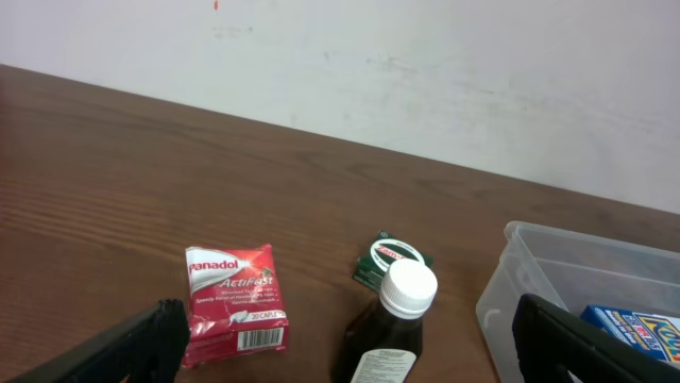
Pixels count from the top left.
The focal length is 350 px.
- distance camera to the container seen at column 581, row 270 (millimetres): 314
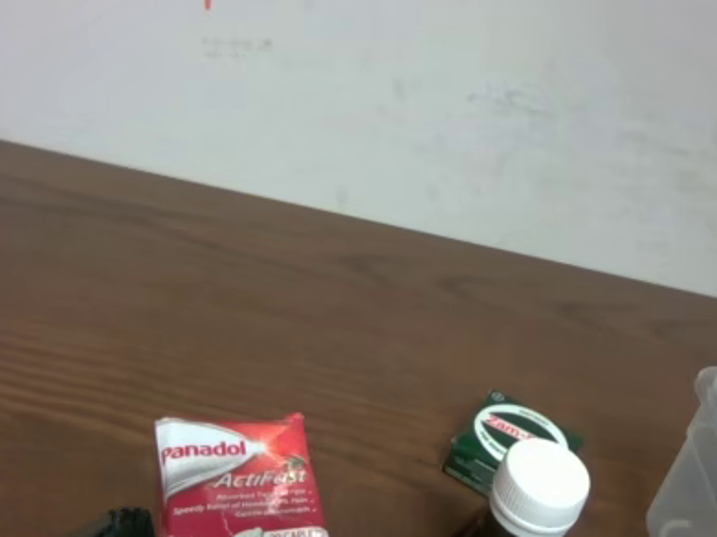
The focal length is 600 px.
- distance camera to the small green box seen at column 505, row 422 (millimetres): 348
